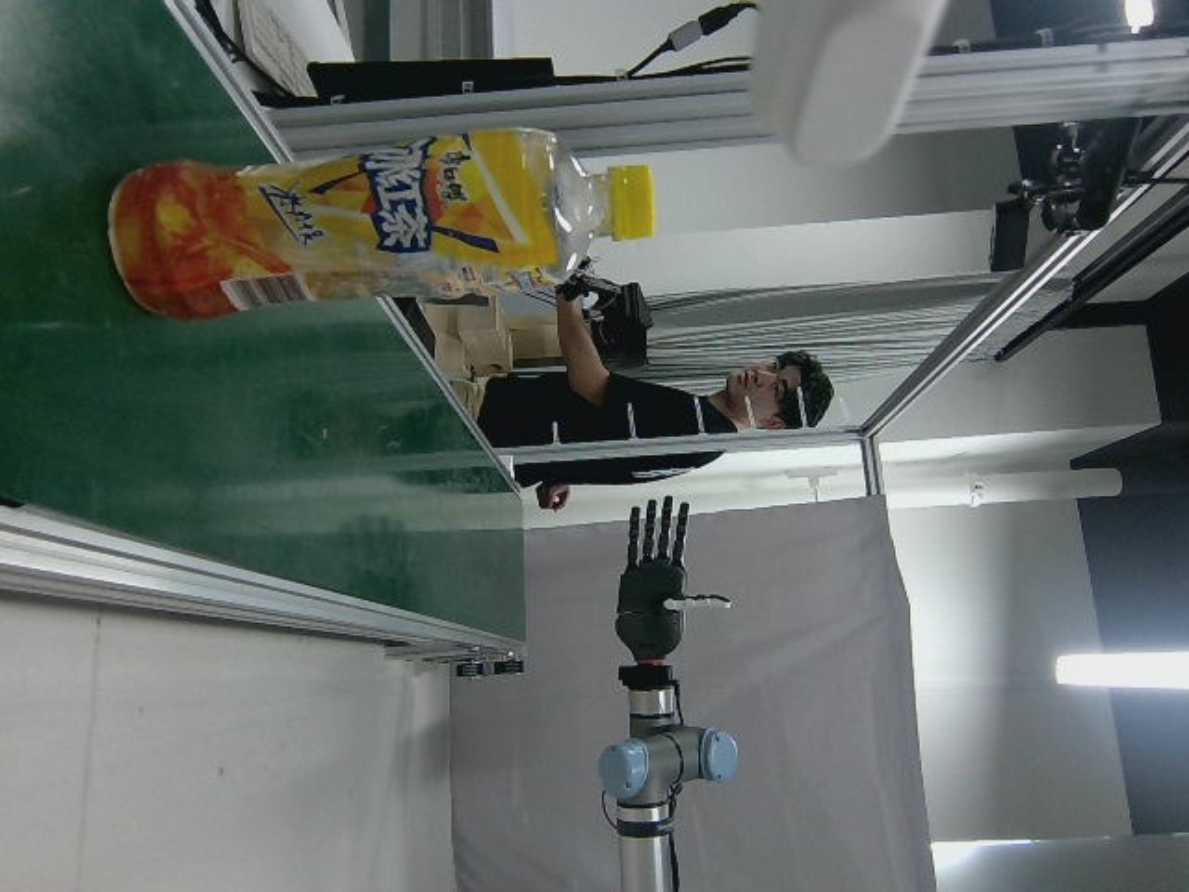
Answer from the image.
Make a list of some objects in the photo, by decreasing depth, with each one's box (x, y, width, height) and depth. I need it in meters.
- grey curtain: [451, 498, 483, 394], 1.741 m
- yellow iced tea bottle: [110, 128, 544, 190], 0.334 m

